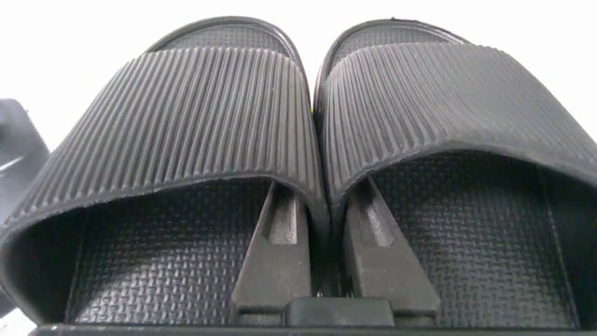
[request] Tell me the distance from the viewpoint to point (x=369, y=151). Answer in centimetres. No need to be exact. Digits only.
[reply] 7
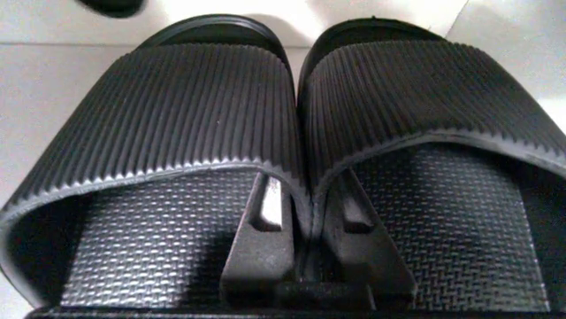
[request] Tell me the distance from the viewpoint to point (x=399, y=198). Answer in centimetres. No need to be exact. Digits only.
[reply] 12
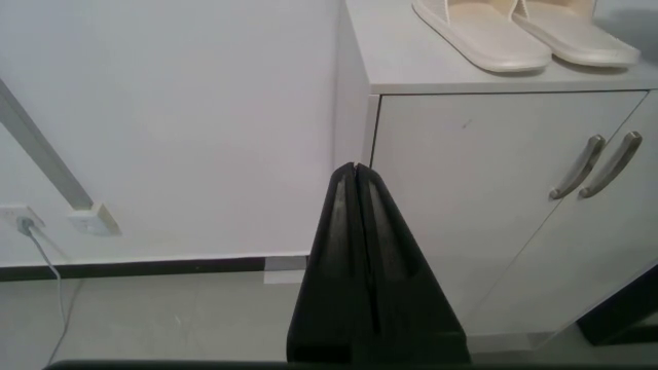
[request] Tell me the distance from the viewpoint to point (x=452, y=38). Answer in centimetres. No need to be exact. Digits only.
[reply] 35
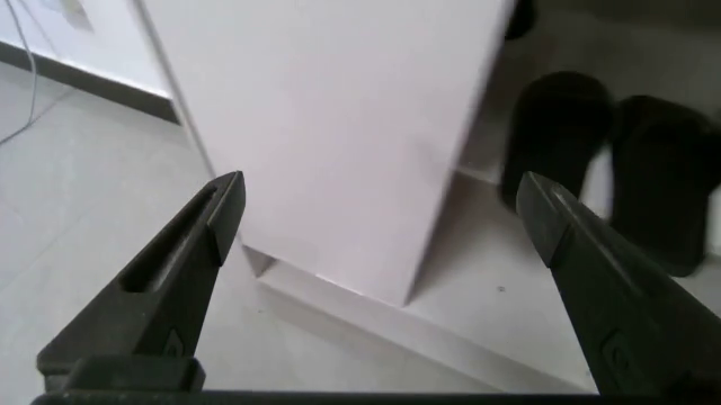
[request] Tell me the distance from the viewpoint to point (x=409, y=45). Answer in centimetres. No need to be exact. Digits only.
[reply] 23
